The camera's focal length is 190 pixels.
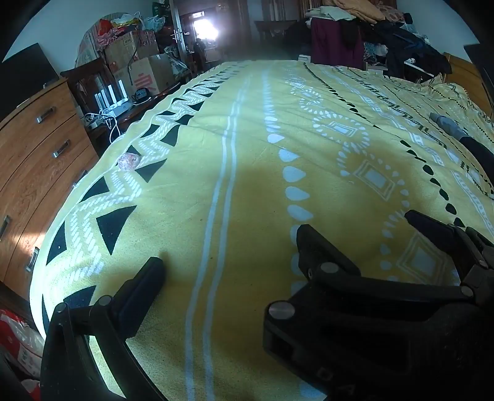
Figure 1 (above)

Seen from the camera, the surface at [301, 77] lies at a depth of 21.3 inches.
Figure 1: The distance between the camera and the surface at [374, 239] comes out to 4.2 inches.
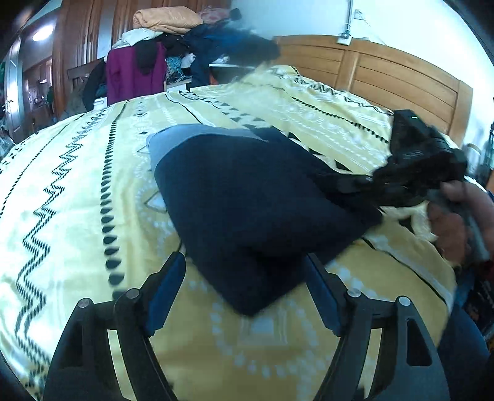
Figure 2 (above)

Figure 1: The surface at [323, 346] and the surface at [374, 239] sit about 3.8 inches from each other.
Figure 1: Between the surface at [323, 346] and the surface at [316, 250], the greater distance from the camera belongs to the surface at [316, 250].
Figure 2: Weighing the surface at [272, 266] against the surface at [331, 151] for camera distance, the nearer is the surface at [272, 266].
